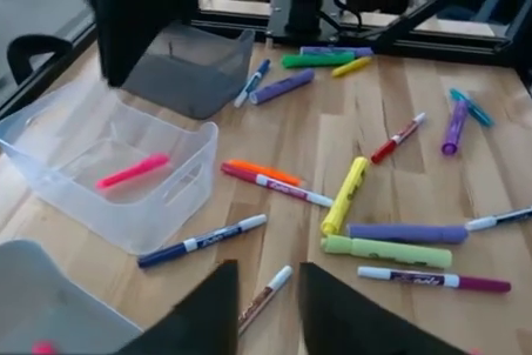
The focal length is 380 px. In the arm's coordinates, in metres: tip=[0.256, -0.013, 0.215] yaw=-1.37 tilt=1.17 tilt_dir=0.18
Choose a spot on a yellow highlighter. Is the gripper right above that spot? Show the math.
Yellow highlighter: at (354, 180)
Spot straight below the gripper: below the picture
Error right in the picture ≈ 0.121 m
Error up in the picture ≈ 0.269 m
Picture right, in the arm's axes = (cos(yaw), sin(yaw)) = (cos(-1.37), sin(-1.37)) = (0.199, -0.980)
Picture up, in the arm's axes = (-sin(yaw), cos(yaw)) = (0.980, 0.199)
Move = error right * picture right + error up * picture up = 0.121 * (0.199, -0.980) + 0.269 * (0.980, 0.199) = (0.288, -0.065) m
Target = tip + move = (0.256, -0.013) + (0.288, -0.065) = (0.544, -0.078) m
Distance to move = sqrt(0.288^2 + (-0.065)^2) = 0.295 m
Lined up (within 0.02 m)? 0.295 >= 0.02, so no
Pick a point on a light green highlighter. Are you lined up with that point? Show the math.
Light green highlighter: at (411, 254)
Spot straight below the gripper: below the picture
Error right in the picture ≈ 0.157 m
Error up in the picture ≈ 0.170 m
Picture right, in the arm's axes = (cos(yaw), sin(yaw)) = (cos(-1.37), sin(-1.37)) = (0.199, -0.980)
Picture up, in the arm's axes = (-sin(yaw), cos(yaw)) = (0.980, 0.199)
Move = error right * picture right + error up * picture up = 0.157 * (0.199, -0.980) + 0.170 * (0.980, 0.199) = (0.198, -0.120) m
Target = tip + move = (0.256, -0.013) + (0.198, -0.120) = (0.454, -0.133) m
Distance to move = sqrt(0.198^2 + (-0.120)^2) = 0.232 m
Lined up (within 0.02 m)? 0.232 >= 0.02, so no
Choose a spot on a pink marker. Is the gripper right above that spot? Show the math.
Pink marker: at (159, 159)
Spot straight below the gripper: below the picture
Error right in the picture ≈ -0.102 m
Error up in the picture ≈ 0.312 m
Picture right, in the arm's axes = (cos(yaw), sin(yaw)) = (cos(-1.37), sin(-1.37)) = (0.199, -0.980)
Picture up, in the arm's axes = (-sin(yaw), cos(yaw)) = (0.980, 0.199)
Move = error right * picture right + error up * picture up = -0.102 * (0.199, -0.980) + 0.312 * (0.980, 0.199) = (0.285, 0.162) m
Target = tip + move = (0.256, -0.013) + (0.285, 0.162) = (0.541, 0.149) m
Distance to move = sqrt(0.285^2 + 0.162^2) = 0.328 m
Lined up (within 0.02 m)? 0.328 >= 0.02, so no
